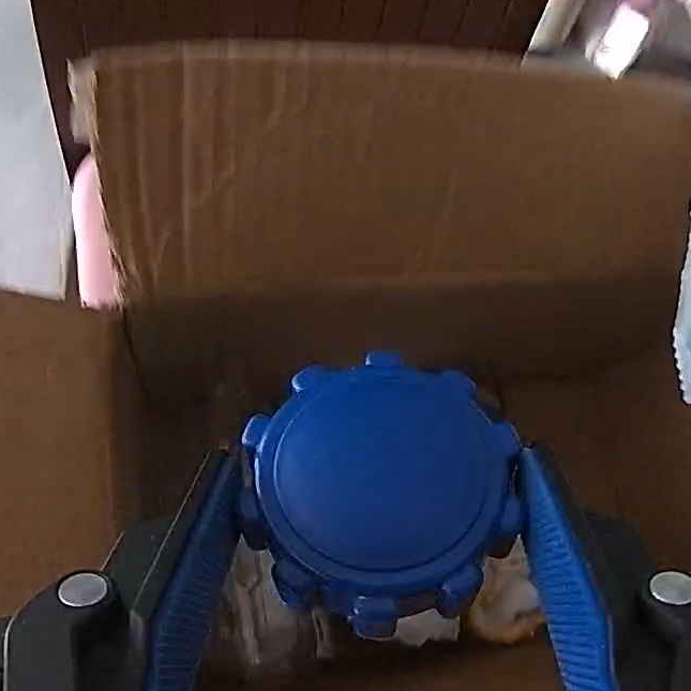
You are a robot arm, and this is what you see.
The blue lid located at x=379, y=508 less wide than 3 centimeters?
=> no
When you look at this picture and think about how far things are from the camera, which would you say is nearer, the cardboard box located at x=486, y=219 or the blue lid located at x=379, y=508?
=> the blue lid
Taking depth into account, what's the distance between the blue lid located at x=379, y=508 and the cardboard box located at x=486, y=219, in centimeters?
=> 12.9 centimeters
